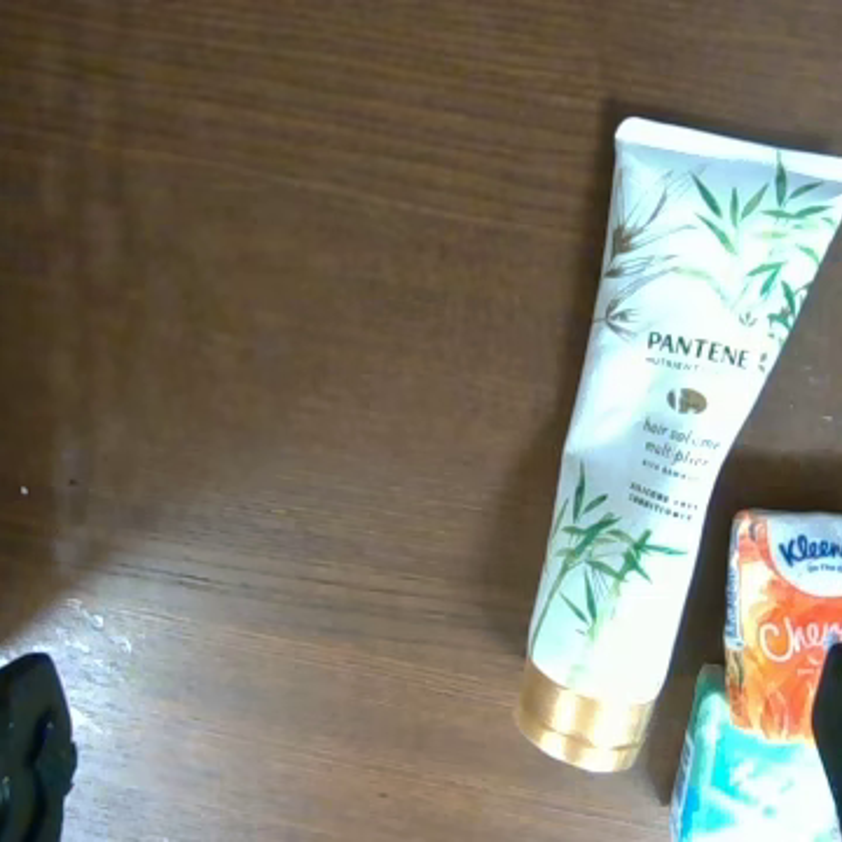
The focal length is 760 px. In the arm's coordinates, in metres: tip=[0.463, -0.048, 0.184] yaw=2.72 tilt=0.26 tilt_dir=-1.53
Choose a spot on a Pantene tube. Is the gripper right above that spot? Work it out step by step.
Pantene tube: pixel (728, 206)
Going straight down, the gripper lands at: (506, 401)
Offset right in the image ≈ 0.068 m
Offset up in the image ≈ 0.068 m
Image right, in the arm's axes = (cos(yaw), sin(yaw)) = (cos(2.72), sin(2.72)) = (-0.912, 0.409)
Image up, in the arm's axes = (-sin(yaw), cos(yaw)) = (-0.409, -0.912)
Move = offset right × image right + offset up × image up = 0.068 × (-0.912, 0.409) + 0.068 × (-0.409, -0.912) = (-0.090, -0.034) m
Target = tip + move = (0.463, -0.048) + (-0.090, -0.034) = (0.373, -0.082) m
Distance to move = √((-0.090)² + (-0.034)²) = 0.096 m
Lined up (within 0.02 m)? 0.096 ≥ 0.02, so no
